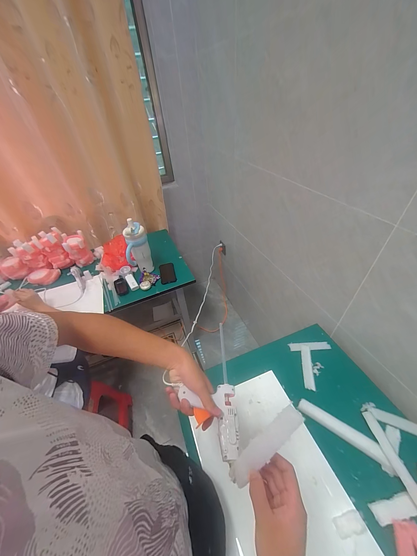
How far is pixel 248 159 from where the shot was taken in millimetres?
1344

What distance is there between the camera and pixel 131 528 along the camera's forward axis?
0.777ft

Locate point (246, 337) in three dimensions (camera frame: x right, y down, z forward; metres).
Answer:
(0.307, 0.486, 1.685)

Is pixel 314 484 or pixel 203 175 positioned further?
pixel 203 175

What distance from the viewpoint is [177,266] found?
1179 millimetres

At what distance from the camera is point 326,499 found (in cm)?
47.6

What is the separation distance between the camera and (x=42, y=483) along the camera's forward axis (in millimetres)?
187

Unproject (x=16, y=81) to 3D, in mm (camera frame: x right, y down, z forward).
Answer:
(-813, -829, 878)

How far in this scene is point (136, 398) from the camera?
139.0cm

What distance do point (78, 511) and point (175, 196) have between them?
160.7 cm

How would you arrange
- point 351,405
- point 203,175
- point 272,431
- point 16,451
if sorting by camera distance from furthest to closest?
point 203,175, point 351,405, point 272,431, point 16,451

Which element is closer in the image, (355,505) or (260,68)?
(355,505)

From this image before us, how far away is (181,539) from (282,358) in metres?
0.528

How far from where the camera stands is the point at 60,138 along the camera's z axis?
1.060m

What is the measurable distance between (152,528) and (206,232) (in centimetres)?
165.6

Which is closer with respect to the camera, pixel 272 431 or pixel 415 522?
pixel 272 431

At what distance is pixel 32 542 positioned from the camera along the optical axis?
0.526ft

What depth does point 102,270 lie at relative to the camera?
1160 millimetres

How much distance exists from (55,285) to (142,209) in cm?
71.0

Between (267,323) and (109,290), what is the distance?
0.979 meters

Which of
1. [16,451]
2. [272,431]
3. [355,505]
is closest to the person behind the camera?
[16,451]

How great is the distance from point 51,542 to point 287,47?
1.267 meters

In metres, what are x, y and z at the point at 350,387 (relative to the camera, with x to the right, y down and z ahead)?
(0.444, 0.341, 0.649)
